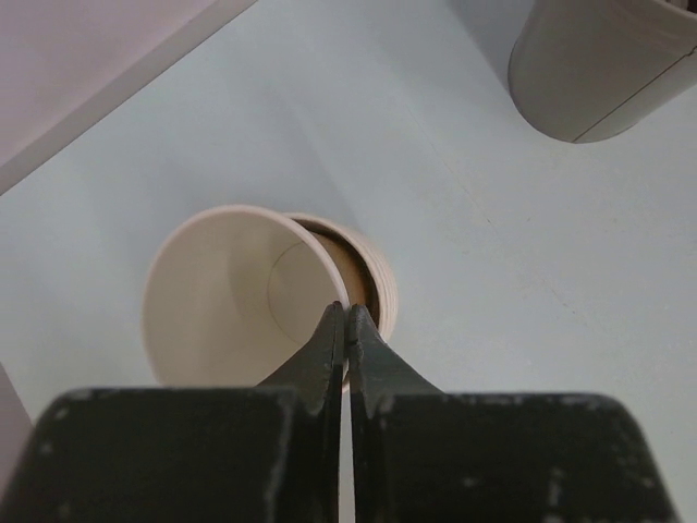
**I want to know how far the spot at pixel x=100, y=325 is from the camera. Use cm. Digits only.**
36.7

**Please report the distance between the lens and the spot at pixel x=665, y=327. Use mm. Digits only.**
295

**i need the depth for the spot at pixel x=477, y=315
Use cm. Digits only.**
31.5

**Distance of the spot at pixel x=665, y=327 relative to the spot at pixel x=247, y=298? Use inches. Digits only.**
11.2

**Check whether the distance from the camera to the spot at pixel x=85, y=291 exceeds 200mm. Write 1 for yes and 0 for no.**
1

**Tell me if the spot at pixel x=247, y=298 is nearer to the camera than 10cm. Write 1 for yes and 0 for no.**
0

